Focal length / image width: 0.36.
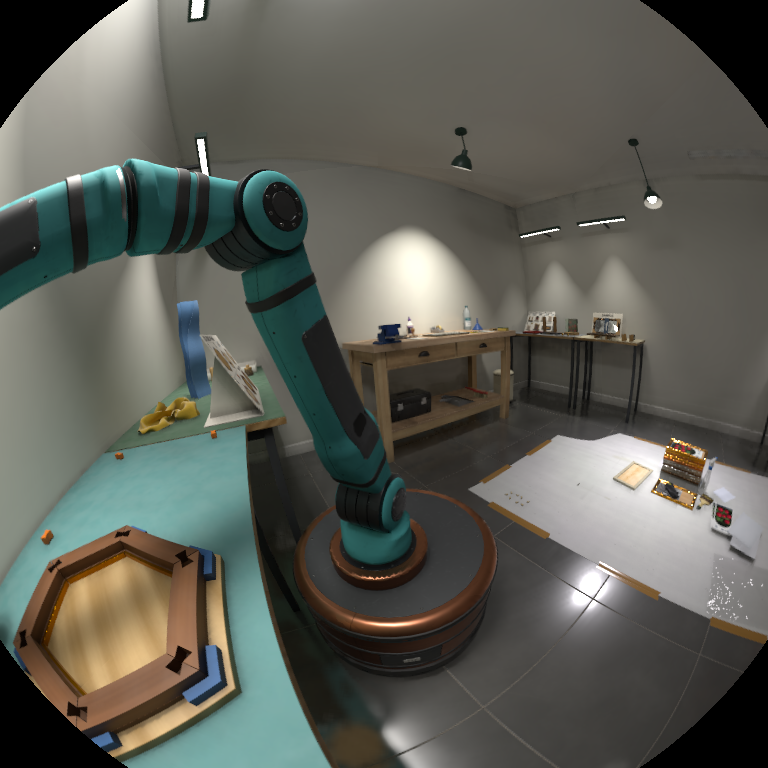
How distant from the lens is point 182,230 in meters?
0.188

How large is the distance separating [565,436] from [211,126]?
366.7cm

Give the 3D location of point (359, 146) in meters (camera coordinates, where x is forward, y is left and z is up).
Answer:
(1.733, 0.206, 1.997)

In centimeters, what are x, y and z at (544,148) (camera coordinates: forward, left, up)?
(153.9, -142.7, 209.4)

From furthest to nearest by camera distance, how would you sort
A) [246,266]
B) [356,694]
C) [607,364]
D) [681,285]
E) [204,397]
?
1. [607,364]
2. [681,285]
3. [204,397]
4. [356,694]
5. [246,266]

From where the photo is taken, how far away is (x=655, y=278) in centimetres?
175.1

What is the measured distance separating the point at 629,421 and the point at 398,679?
2921mm

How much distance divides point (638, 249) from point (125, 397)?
4.129 meters

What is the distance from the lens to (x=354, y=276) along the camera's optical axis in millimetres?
2256

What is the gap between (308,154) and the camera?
1.747 m

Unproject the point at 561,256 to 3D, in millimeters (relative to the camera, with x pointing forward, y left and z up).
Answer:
(2745, -2232, 1604)

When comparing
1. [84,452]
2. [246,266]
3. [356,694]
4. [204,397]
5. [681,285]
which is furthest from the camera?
[681,285]

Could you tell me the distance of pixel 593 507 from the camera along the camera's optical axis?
3.757 ft

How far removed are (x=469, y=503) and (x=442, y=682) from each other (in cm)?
103.4

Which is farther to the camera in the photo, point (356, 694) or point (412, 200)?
point (412, 200)

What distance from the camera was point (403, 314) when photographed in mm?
2540

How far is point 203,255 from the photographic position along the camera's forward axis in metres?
1.646

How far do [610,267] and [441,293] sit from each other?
2068 mm

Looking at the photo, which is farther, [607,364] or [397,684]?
[607,364]

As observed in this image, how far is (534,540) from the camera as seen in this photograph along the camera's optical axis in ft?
3.478

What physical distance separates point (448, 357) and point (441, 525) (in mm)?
1562

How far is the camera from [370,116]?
52.44 inches

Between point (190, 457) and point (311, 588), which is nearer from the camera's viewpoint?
point (190, 457)
